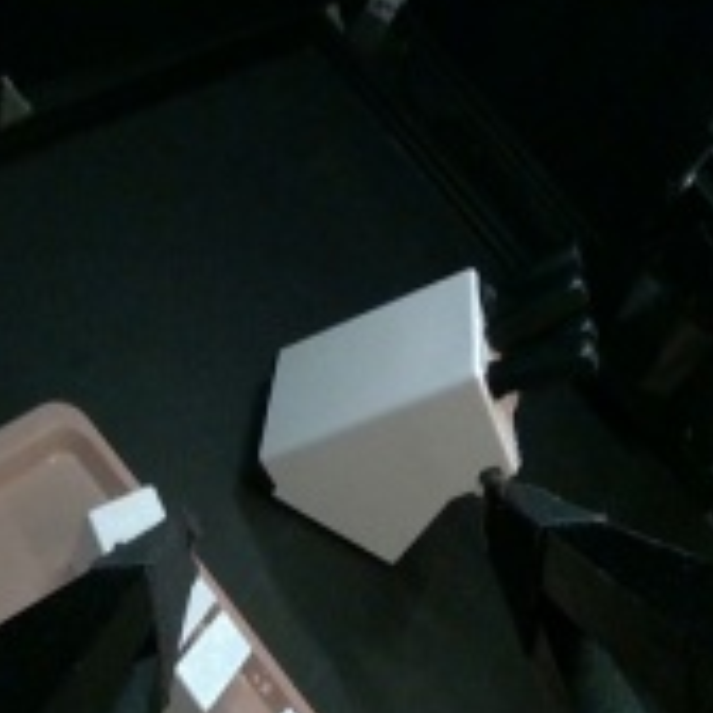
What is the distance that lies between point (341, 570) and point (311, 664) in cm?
5.2

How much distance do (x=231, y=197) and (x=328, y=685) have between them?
29.7 cm

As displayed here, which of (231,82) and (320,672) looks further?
(231,82)

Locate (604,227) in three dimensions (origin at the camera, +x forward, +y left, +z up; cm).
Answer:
(71.1, -25.8, 10.0)

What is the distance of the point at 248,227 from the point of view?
52.1 cm

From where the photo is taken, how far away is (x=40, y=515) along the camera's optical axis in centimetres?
32.6

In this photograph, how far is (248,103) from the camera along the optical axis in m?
0.60

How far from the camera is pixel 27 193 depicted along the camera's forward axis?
43.2 centimetres

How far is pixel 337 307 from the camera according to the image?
1.731 feet

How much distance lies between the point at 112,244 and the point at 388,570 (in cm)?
24.5

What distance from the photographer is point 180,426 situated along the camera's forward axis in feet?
1.31

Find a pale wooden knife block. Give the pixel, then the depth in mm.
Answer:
(401, 405), 360 mm

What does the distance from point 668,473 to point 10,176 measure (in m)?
0.59

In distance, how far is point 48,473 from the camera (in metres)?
0.34

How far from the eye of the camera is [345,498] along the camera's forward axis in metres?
0.40

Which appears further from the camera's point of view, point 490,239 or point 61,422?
point 490,239

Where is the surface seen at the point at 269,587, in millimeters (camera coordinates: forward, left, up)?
(375, 50, -100)
